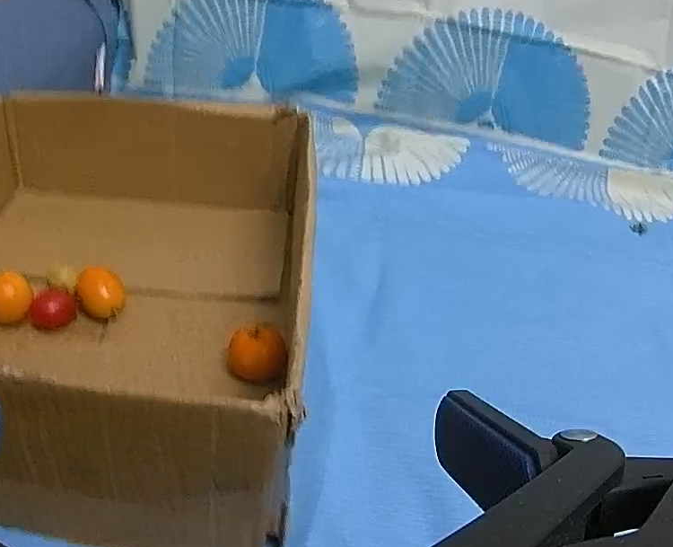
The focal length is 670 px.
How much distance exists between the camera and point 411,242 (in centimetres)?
64.3

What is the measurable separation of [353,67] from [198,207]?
305mm

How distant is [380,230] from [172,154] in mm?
212

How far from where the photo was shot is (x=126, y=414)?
0.29 m

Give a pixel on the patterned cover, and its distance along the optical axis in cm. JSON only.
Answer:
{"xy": [629, 315], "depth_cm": 58.1}

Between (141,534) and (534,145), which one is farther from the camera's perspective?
(534,145)

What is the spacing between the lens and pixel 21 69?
2.024ft

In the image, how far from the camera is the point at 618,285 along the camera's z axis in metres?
0.61

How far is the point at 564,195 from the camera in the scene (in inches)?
29.03

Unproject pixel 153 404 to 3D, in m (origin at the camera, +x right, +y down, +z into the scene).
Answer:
(-0.081, 0.060, 0.291)

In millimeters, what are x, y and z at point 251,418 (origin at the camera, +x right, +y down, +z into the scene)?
(-37, 65, 295)

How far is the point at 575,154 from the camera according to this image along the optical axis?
2.669 feet

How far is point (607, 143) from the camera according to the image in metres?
0.81

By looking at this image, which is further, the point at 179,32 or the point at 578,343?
the point at 179,32

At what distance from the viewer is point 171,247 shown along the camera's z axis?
55.5 centimetres

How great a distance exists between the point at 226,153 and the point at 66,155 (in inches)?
5.94

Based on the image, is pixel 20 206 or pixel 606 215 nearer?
pixel 20 206

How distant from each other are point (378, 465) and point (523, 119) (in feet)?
1.75
